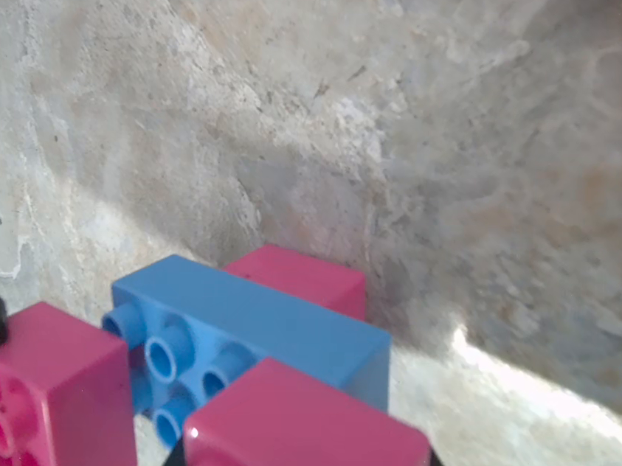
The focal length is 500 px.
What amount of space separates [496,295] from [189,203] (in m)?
0.089

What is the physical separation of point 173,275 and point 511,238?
7.5cm

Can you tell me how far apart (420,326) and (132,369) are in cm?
6.7

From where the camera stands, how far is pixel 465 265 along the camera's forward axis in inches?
4.34

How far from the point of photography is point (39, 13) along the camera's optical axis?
0.161 m

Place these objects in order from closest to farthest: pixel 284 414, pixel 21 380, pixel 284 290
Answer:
pixel 284 414 < pixel 21 380 < pixel 284 290

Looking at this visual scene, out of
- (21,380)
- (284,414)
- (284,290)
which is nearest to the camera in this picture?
(284,414)

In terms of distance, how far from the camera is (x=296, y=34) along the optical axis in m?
0.114

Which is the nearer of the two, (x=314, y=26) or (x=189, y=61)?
(x=314, y=26)

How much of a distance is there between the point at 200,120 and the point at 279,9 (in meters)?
0.039

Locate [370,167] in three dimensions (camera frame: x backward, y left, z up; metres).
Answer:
(-0.115, -0.014, 0.015)

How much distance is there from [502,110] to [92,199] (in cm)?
13.8

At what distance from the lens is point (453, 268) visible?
4.41 inches

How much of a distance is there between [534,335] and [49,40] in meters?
0.166

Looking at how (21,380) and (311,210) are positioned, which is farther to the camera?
(311,210)

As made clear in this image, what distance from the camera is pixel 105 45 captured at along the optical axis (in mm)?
149

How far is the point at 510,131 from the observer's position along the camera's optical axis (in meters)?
0.097

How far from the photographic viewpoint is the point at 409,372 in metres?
0.126

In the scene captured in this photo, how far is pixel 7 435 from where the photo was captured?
97mm

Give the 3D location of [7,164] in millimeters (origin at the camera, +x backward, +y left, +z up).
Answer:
(-197, 121, 26)

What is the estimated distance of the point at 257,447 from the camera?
0.239 feet

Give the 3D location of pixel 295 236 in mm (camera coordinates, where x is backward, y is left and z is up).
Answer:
(-132, 4, 0)
